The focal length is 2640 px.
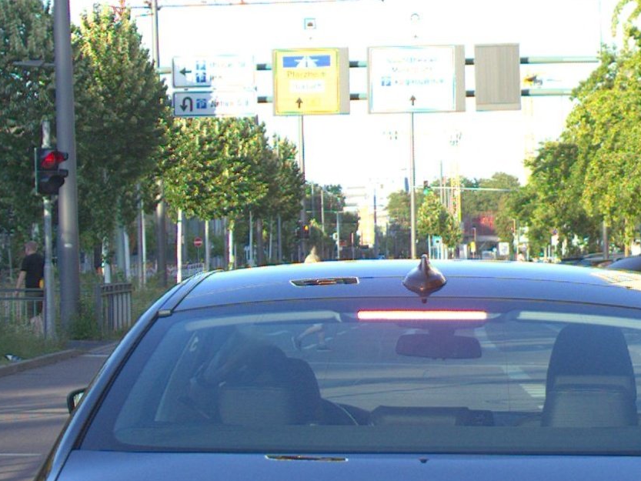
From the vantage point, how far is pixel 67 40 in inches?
2032

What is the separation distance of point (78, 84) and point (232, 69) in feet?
79.3

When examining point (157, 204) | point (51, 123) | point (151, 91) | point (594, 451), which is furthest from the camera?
point (157, 204)

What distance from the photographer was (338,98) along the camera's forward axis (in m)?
75.2

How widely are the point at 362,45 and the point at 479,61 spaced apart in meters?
3.32

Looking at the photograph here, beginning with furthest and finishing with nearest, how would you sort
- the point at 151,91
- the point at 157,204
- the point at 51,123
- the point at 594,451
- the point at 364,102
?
the point at 364,102 > the point at 157,204 > the point at 151,91 > the point at 51,123 > the point at 594,451

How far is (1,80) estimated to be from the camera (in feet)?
170

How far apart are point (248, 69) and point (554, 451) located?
70.4 meters

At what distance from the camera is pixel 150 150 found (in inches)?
2481

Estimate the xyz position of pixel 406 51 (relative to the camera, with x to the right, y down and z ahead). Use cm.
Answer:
(245, -536, 7507)

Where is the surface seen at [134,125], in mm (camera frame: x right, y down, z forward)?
(-4387, -2687, 62337)

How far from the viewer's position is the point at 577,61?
246 ft

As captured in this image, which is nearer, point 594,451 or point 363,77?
point 594,451

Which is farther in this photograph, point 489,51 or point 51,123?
point 489,51

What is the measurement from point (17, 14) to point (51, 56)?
55.9 inches

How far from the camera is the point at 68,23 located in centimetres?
5197

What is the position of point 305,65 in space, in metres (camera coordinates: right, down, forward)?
(-0.41, -4.94, 75.27)

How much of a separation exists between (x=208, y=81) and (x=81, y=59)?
23.8m

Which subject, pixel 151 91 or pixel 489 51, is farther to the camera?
pixel 489 51

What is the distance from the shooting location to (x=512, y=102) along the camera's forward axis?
74.9m

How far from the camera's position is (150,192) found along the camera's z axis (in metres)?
72.6

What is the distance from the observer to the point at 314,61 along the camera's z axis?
7524 cm

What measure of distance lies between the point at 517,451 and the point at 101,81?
47.1 meters
